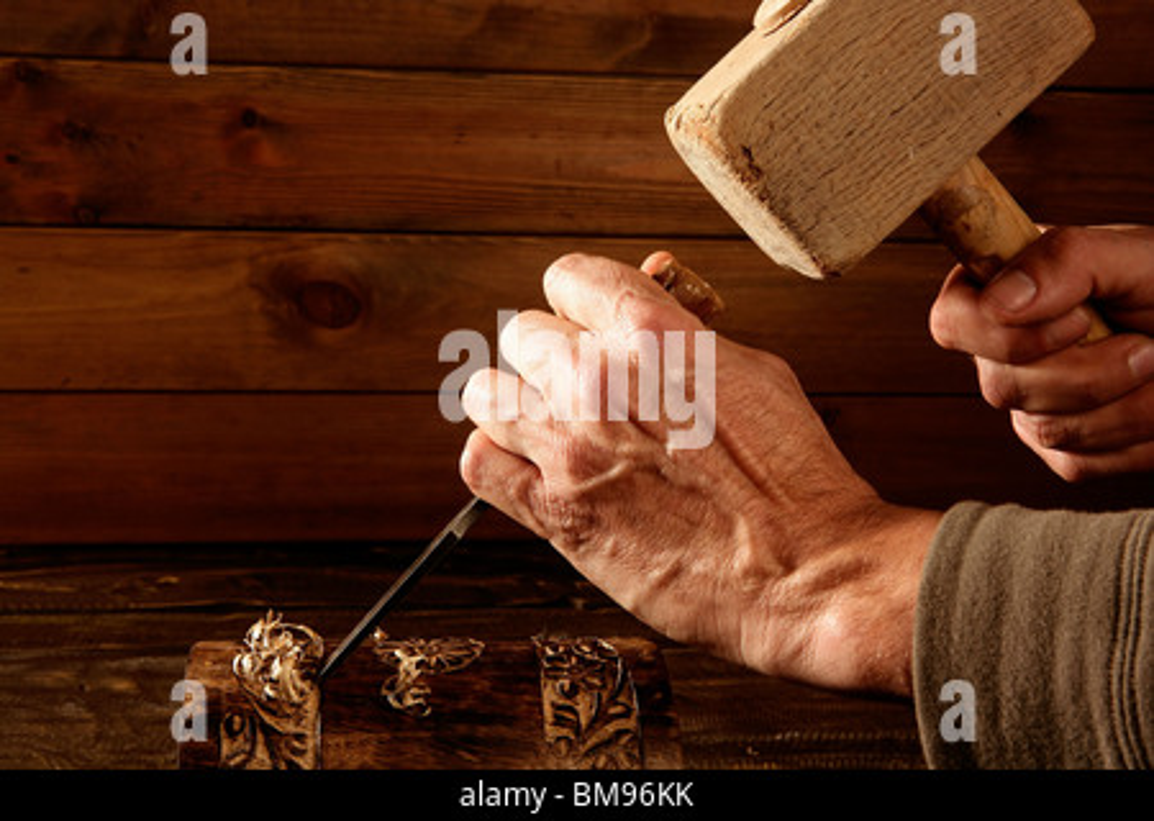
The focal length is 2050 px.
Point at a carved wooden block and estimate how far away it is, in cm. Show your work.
Pixel: (452, 709)
Endpoints: (180, 745), (668, 704)
Size in pixels = sqrt((668 - 180)^2 + (745 - 704)^2) = 490 px
Physical size ≈ 18.1 cm
Distance = focal length * physical size / size in pixels = 2050 * 18.1 / 490 = 75.7 cm
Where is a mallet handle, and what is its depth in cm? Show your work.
Pixel: (986, 227)
Endpoints: (942, 186), (1103, 337)
Size in pixels = sqrt((1103 - 942)^2 + (337 - 186)^2) = 221 px
Physical size ≈ 7.7 cm
Distance = focal length * physical size / size in pixels = 2050 * 7.7 / 221 = 71.4 cm
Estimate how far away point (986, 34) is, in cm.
67.4
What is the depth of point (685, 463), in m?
0.686
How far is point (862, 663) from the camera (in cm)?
63.5
